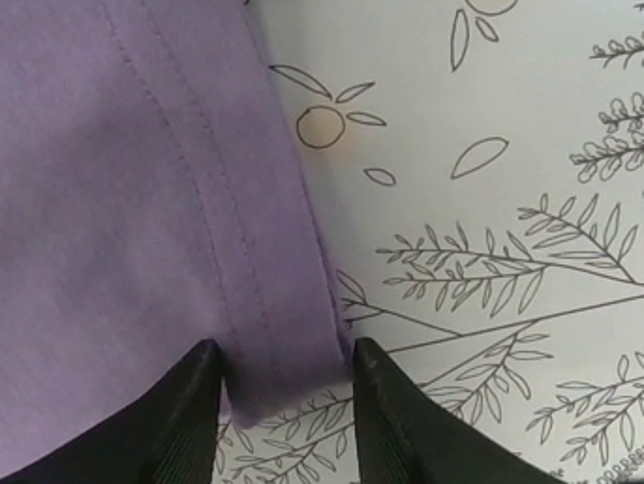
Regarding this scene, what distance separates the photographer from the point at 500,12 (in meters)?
0.126

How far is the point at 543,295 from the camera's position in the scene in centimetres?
14.8

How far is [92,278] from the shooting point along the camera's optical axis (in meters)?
0.141

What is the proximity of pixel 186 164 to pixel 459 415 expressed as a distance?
3.10 inches

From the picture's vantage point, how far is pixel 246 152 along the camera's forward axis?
0.131 meters

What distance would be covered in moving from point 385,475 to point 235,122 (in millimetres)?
68

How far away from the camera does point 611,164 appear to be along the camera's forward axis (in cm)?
13.7

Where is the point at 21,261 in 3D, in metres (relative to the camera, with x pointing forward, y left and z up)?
(0.139, 0.058, -0.004)

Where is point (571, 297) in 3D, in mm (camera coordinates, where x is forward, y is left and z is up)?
(148, -49, -11)

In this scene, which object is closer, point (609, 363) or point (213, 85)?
point (213, 85)

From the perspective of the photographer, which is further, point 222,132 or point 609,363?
point 609,363

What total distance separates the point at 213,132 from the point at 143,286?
1.34 inches

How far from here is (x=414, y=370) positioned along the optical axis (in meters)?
0.154

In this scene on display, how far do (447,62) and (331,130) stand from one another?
0.92 inches

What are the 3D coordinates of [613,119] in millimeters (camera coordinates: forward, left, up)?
(134, -52, 22)

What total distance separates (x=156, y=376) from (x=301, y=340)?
1.23 inches

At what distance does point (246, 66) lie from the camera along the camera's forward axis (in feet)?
0.412

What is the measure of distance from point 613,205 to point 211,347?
0.262 ft

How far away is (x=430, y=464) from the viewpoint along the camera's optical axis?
8.4cm

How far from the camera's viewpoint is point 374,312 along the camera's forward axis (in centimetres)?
14.9
